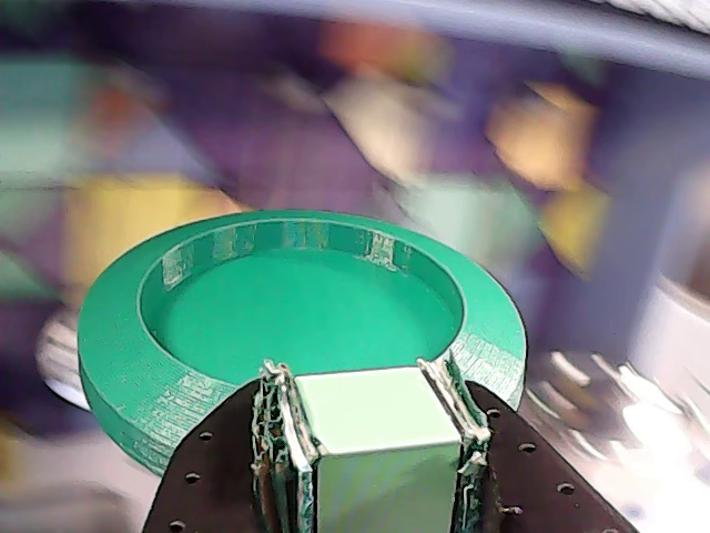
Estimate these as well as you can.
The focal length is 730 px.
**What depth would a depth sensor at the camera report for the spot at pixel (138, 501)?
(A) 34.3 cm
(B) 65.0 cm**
A

